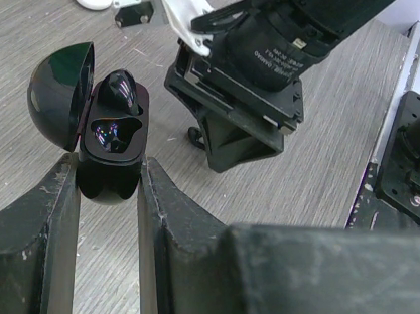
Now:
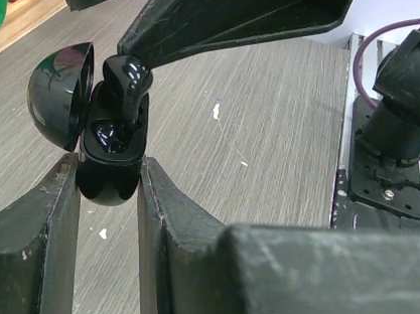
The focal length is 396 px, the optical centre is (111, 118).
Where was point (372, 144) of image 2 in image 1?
[413, 145]
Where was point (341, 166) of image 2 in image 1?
[374, 160]
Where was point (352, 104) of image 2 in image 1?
[399, 97]
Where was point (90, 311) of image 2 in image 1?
[94, 246]
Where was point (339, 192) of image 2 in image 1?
[366, 186]
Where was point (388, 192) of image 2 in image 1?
[416, 198]
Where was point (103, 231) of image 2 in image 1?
hidden
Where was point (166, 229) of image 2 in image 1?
on the gripper
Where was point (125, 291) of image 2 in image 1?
[133, 234]
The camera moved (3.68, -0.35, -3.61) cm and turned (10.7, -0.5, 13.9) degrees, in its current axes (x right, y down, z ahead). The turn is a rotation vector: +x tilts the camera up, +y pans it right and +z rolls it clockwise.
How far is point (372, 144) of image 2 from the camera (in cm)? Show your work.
Same point in image 1: (413, 145)
Lens distortion: too large to triangulate
Estimated depth ≈ 45.3 cm
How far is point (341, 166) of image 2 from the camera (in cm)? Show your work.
Same point in image 1: (374, 160)
Lens distortion: too large to triangulate
Estimated depth ≈ 45.0 cm
